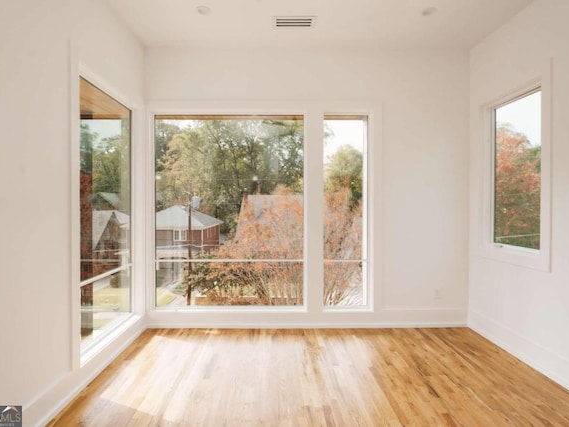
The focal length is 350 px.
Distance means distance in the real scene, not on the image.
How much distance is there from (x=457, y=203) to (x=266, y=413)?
300 cm

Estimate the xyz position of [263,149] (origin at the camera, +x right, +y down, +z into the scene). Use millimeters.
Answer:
(-240, -725, 3986)

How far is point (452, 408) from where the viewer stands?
232cm

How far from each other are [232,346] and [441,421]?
6.09ft

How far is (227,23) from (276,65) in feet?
2.36

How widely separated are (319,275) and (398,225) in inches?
40.8

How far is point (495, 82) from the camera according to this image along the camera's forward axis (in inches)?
138

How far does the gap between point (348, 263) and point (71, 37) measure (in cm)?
326

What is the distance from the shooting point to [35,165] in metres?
2.05

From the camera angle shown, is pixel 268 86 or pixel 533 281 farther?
pixel 268 86

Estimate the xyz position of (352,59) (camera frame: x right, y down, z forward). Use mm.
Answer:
(745, -1693, 3888)

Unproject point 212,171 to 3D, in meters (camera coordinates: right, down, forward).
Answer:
(-0.81, -0.47, 3.95)

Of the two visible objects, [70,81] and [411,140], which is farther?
[411,140]

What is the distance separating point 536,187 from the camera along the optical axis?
3085 mm

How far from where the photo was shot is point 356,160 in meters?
4.03

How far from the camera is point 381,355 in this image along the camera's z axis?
315 cm

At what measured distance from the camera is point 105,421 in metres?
2.13

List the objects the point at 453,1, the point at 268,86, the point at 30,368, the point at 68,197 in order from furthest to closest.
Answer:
the point at 268,86 → the point at 453,1 → the point at 68,197 → the point at 30,368

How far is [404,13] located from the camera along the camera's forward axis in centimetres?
320

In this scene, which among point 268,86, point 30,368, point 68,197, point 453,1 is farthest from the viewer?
point 268,86

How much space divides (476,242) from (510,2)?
7.36 ft

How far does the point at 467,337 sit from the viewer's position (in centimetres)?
362
